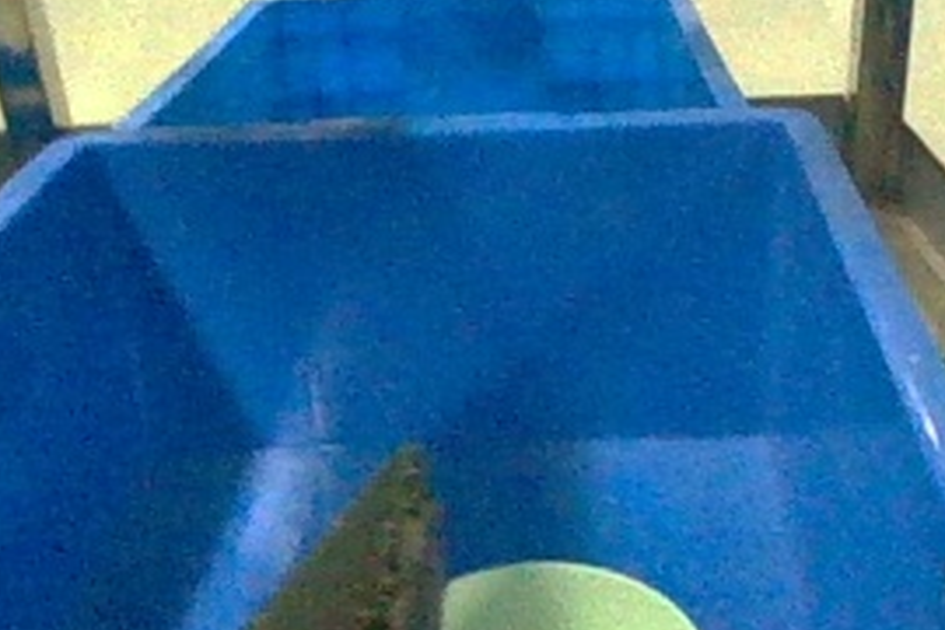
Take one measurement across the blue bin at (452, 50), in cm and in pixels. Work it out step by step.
Real span ≈ 33.3 cm
Edges: (191, 60), (713, 42)
Span in pixels = √((713 − 191)² + (60 − 42)²) = 522 px
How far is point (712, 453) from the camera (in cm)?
69.3
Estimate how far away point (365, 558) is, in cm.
8.6
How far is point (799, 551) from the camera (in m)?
0.61
